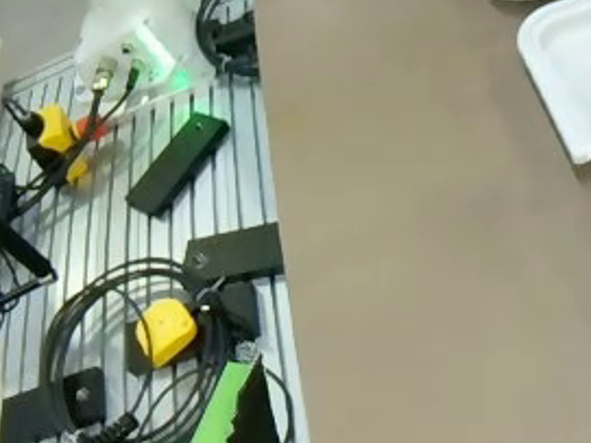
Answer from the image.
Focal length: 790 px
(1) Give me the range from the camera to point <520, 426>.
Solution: 19.0 in
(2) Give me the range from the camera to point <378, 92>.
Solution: 28.1 in
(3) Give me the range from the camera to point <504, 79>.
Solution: 26.1 in
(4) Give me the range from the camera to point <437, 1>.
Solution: 30.0 in
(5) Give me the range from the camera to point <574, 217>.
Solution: 21.9 in
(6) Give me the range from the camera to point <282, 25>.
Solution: 32.9 in
